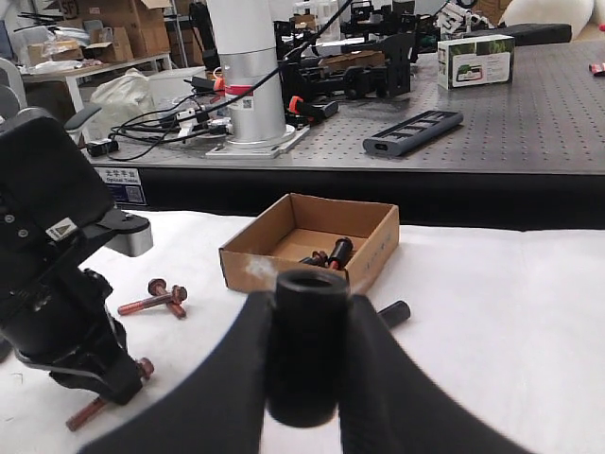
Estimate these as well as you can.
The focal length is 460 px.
(1) I'd like the distance from the camera to the black sleeve at pixel (308, 364). (in cm)
Solution: 10.4 cm
(2) Find the depth of the point at (328, 225). (in cm)
Solution: 59.1 cm
(3) How much is the distance from the point at (207, 143) to the black sleeve at pixel (308, 364), in cm?
Solution: 77.4 cm
(4) Depth of the point at (207, 143) from the viewer, in cm?
Solution: 84.0 cm
